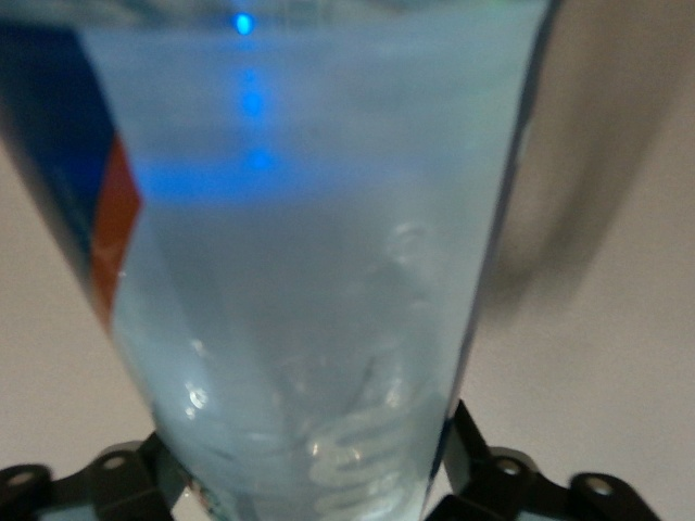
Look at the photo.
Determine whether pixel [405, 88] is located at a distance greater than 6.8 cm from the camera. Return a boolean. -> true
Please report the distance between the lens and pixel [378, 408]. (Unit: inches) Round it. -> 4 in
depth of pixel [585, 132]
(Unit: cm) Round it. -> 11 cm
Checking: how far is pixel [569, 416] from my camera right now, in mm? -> 183 mm
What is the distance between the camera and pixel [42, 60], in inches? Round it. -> 3 in
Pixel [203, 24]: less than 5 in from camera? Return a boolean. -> true
